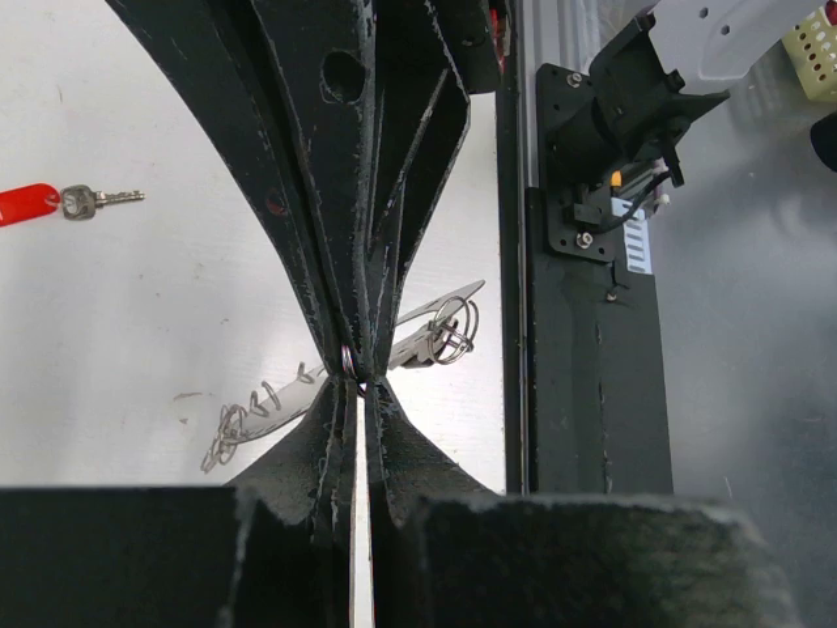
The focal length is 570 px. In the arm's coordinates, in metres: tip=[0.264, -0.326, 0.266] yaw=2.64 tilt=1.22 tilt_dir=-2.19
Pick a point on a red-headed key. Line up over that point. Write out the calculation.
Red-headed key: pixel (18, 204)
Spot straight below the gripper: (255, 459)
Offset right in the picture ≈ -0.164 m
Offset up in the picture ≈ 0.158 m
Picture right, in the arm's axes = (cos(yaw), sin(yaw)) = (cos(2.64), sin(2.64)) = (-0.877, 0.481)
Picture up, in the arm's axes = (-sin(yaw), cos(yaw)) = (-0.481, -0.877)
Move = offset right × picture right + offset up × picture up = -0.164 × (-0.877, 0.481) + 0.158 × (-0.481, -0.877) = (0.068, -0.217) m
Goal = tip + move = (0.264, -0.326) + (0.068, -0.217) = (0.332, -0.543) m
Distance to move = √(0.068² + (-0.217)²) = 0.227 m
Lined up already (within 0.02 m)? 0.227 ≥ 0.02, so no
